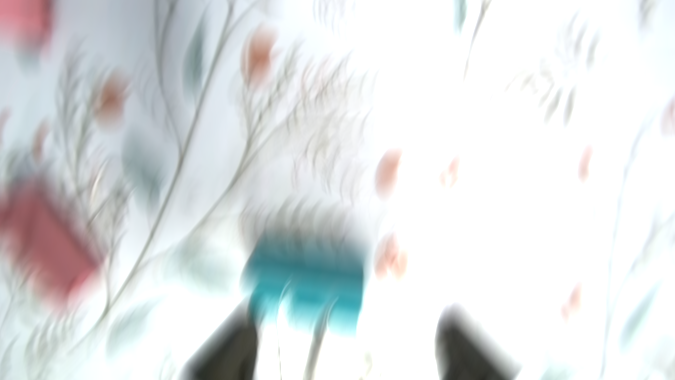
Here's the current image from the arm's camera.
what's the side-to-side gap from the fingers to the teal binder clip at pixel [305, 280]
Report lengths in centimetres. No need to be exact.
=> left: 2
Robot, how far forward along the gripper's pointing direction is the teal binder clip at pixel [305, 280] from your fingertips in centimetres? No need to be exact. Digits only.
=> 2
